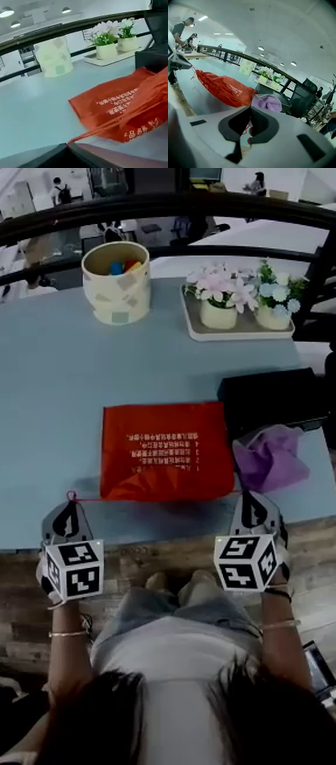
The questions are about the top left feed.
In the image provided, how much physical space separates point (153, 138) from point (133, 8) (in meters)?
5.05

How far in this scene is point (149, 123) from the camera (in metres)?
0.18

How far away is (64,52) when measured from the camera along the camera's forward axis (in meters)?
0.59

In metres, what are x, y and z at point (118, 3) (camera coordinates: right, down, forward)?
(1.462, -3.144, 4.343)

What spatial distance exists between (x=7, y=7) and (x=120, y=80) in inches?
163.25

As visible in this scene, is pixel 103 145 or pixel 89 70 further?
pixel 89 70

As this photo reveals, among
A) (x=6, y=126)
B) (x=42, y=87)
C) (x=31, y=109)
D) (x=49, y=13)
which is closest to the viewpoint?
(x=6, y=126)

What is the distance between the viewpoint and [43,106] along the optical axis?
363 millimetres

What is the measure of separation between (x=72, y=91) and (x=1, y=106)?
28.8 cm

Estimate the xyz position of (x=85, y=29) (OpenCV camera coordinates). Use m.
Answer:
(0.020, -0.406, 0.875)

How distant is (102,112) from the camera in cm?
25.7

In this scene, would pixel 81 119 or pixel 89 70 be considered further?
pixel 89 70

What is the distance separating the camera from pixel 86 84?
0.45 metres

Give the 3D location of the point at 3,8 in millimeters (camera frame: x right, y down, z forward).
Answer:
(-2336, -2311, 2835)

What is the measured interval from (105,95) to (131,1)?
504.9cm

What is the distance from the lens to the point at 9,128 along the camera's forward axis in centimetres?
28.5

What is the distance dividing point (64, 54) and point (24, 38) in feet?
1.17

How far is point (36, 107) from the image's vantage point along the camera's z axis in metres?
0.36

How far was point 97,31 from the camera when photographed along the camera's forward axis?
56.6 cm

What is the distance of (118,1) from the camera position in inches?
169.32

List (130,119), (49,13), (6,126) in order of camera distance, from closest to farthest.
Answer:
(130,119), (6,126), (49,13)

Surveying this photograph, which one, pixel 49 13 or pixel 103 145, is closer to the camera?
pixel 103 145

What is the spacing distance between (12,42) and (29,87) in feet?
1.26
